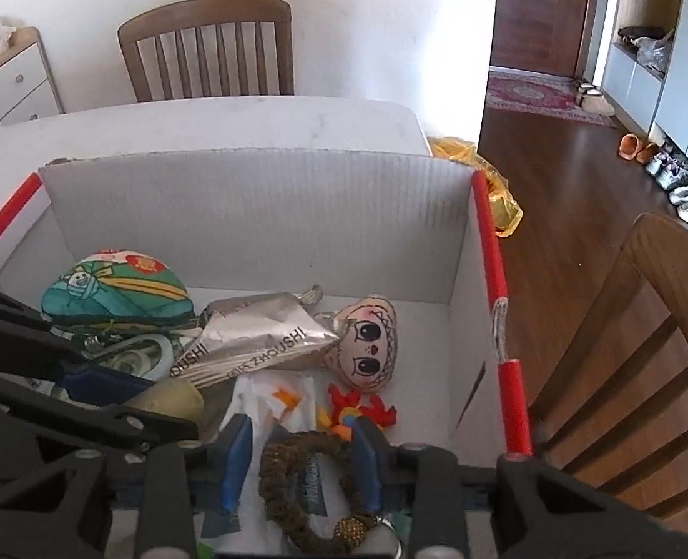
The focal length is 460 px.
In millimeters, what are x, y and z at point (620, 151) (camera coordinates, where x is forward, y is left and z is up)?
(2026, -1423, 678)

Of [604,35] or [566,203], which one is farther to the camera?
[604,35]

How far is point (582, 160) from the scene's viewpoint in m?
1.957

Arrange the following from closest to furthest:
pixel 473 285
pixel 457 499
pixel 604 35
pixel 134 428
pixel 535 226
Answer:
pixel 457 499
pixel 134 428
pixel 473 285
pixel 535 226
pixel 604 35

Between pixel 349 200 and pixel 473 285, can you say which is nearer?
pixel 473 285

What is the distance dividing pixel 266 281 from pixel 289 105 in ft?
1.031

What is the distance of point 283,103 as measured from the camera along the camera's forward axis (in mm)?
546

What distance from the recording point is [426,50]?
3.788 feet

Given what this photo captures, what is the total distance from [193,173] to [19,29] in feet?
4.445

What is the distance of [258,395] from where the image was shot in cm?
20.5

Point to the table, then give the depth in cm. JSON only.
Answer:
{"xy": [251, 122], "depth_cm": 51.1}

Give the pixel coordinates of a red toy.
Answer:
(353, 408)

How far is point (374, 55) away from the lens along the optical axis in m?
1.174

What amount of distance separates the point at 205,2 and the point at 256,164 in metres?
1.009

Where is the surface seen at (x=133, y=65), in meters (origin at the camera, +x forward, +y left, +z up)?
(1.055, 0.543, 0.584)

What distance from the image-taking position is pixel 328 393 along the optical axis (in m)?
0.250

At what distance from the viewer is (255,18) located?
1.009m

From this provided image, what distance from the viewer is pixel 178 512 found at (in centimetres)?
6.5

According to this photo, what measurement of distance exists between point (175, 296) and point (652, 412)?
0.446 m

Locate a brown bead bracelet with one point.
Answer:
(308,491)
